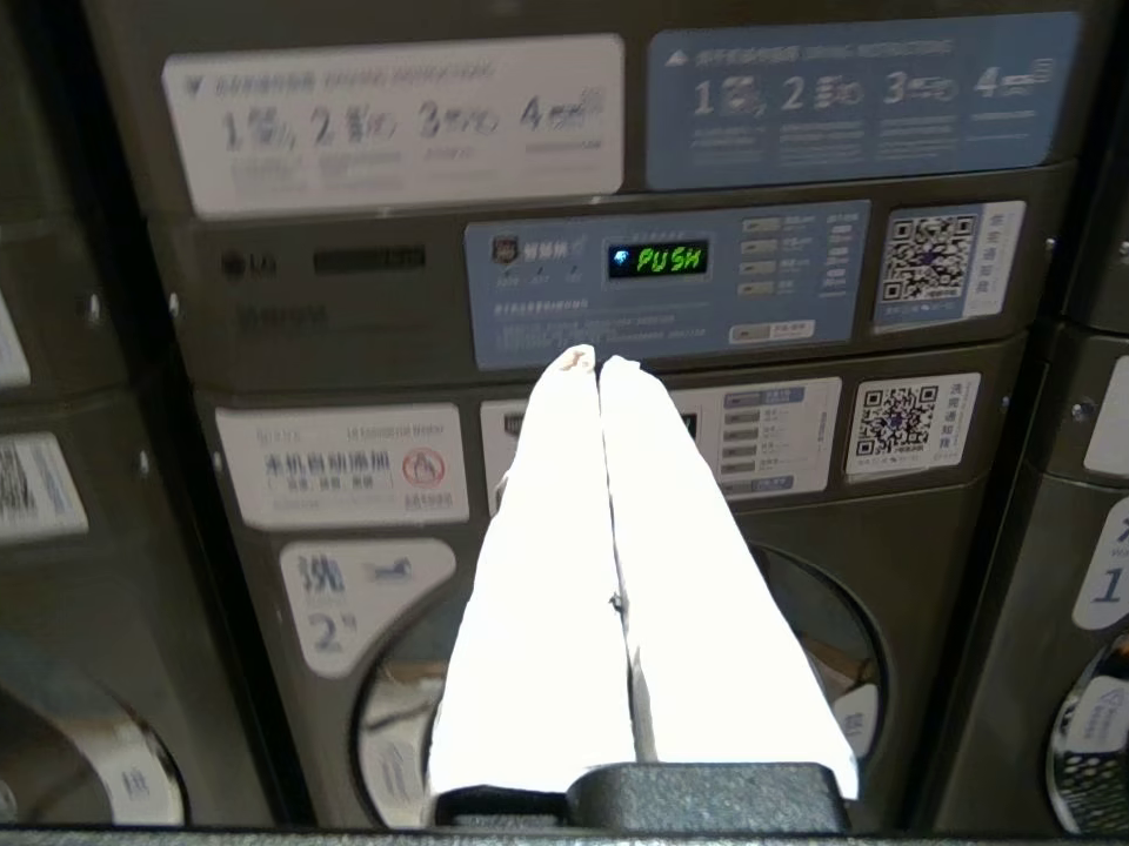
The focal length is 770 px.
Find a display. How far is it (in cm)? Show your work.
Location: (638, 260)
Edge pixels: (609, 262), (707, 257)
Span in pixels = √((707 − 609)² + (262 − 257)²) = 98 px
Physical span ≈ 6.8 cm
Depth = focal length × physical span ÷ span in pixels = 770 × 6.8 ÷ 98 = 53.4 cm
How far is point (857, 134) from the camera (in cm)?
50.1
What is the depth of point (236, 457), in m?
0.601
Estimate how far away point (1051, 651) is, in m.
0.728
